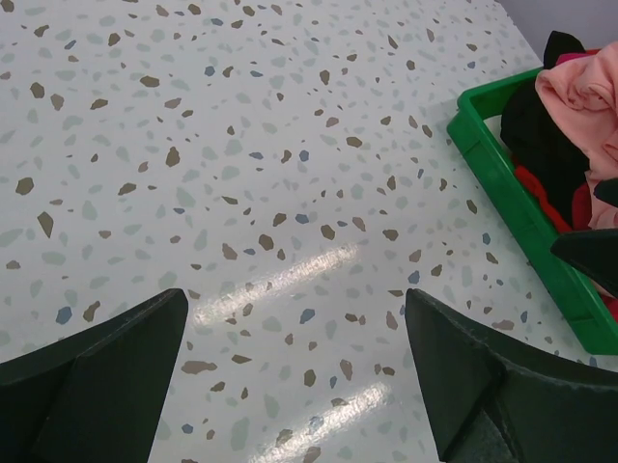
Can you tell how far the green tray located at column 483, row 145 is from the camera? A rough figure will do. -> Close to 46 cm.
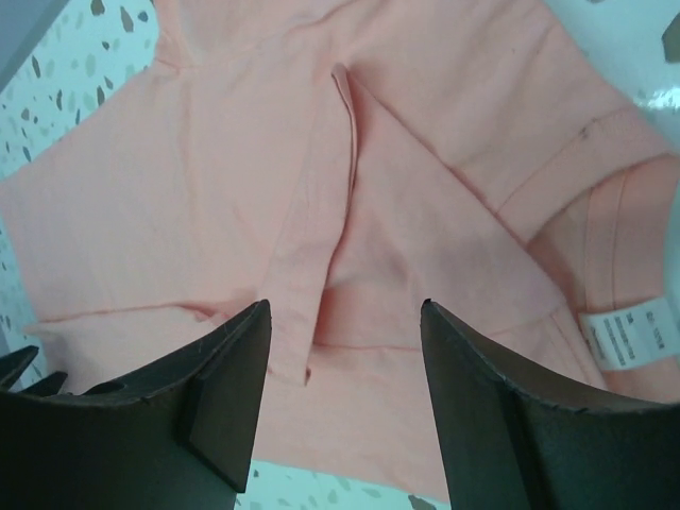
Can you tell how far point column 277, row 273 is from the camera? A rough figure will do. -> Close to 28 cm.
